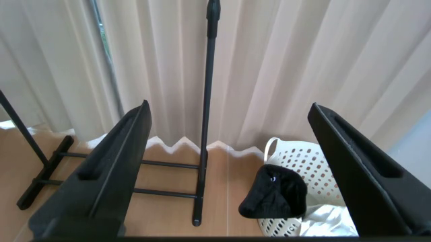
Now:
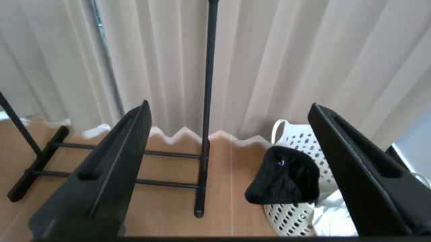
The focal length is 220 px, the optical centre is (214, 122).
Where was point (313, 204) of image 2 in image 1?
[300, 218]
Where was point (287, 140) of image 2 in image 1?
[280, 155]
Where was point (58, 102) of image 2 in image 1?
[63, 113]
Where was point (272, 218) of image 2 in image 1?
[265, 228]
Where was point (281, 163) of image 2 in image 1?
[273, 179]
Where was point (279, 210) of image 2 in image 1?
[271, 221]
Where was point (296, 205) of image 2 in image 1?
[285, 219]
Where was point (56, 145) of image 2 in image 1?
[62, 154]
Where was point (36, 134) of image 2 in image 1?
[42, 143]
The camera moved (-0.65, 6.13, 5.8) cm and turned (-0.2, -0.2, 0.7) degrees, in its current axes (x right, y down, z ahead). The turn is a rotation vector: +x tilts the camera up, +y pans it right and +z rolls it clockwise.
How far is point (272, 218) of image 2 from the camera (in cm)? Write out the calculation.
Match in image 1: (265, 228)
Lens distortion: small
With the camera's turn undone = (265, 228) rotated by (0.2, 0.2, -0.7) degrees = (267, 227)
Parallax in y = 227 - 218 = 9 px, too small to triangulate
Estimated depth ≈ 83.2 cm
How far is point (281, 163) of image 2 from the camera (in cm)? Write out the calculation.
Match in image 1: (273, 179)
Lens distortion: small
With the camera's turn undone = (273, 179) rotated by (0.2, 0.2, -0.7) degrees = (274, 178)
Parallax in y = 178 - 163 = 15 px
Pixels from centre = 178 - 122 = 56 px
Depth = (focal length · move down - pixels from centre · move ahead) / parallax = (220 · 6.13 - 56 · 5.8) / 15 = (1348.6 - 324.8) / 15 = 1023.8 / 15 = 68.3 cm
